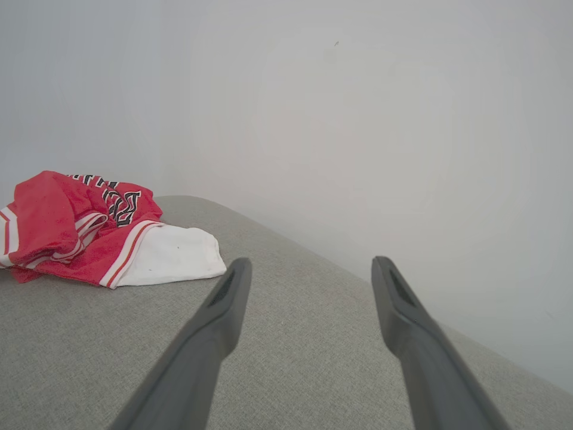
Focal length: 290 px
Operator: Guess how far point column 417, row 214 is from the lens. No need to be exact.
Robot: Approximately 20 inches.
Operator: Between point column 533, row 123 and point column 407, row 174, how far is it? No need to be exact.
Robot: I get 7 inches.
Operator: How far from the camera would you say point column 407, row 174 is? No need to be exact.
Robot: Looks like 19 inches.
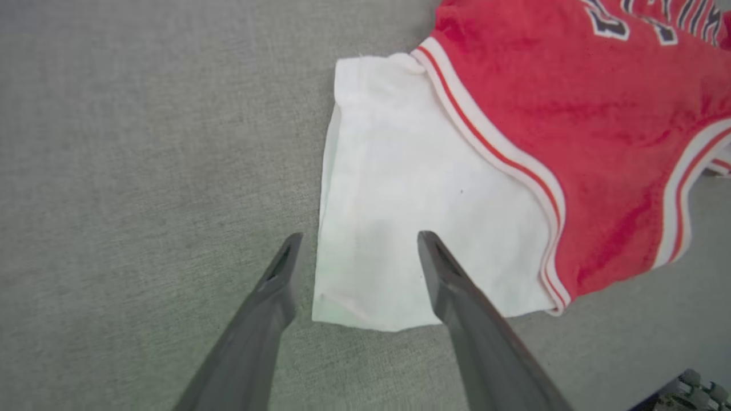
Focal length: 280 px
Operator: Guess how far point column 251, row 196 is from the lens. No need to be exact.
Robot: Approximately 5 inches.
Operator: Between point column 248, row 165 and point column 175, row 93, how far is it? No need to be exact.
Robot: I get 2 inches.
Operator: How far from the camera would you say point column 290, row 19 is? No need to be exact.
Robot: Looks like 6 inches.
